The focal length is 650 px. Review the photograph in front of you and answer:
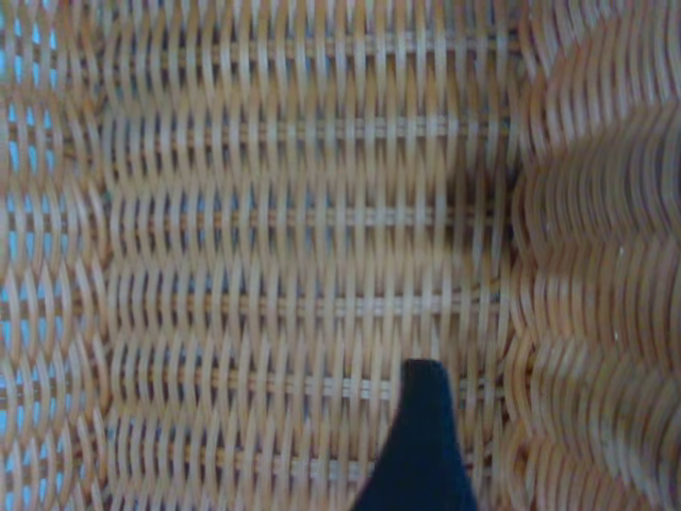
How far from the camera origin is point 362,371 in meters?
0.204

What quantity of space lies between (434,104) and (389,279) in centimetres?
5.4

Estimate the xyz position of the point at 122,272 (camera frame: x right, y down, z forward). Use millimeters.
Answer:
(-75, 3, 218)

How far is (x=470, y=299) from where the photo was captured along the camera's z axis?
0.196 meters

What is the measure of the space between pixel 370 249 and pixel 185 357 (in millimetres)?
71

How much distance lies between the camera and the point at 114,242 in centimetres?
21.8

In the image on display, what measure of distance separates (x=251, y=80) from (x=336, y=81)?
0.027 m

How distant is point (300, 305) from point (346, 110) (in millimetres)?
63

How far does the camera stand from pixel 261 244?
20.8 cm

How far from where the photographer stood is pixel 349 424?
0.673ft

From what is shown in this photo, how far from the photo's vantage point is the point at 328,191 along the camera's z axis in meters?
0.203

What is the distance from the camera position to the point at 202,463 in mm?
214

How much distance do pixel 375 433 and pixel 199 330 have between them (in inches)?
2.59

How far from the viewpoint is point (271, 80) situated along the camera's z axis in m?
0.205

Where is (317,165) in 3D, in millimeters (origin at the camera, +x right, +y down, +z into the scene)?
(-9, -31, 204)

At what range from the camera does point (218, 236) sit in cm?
21.1

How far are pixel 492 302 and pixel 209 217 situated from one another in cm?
9.3

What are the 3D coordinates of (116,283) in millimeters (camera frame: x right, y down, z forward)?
(-77, 7, 218)
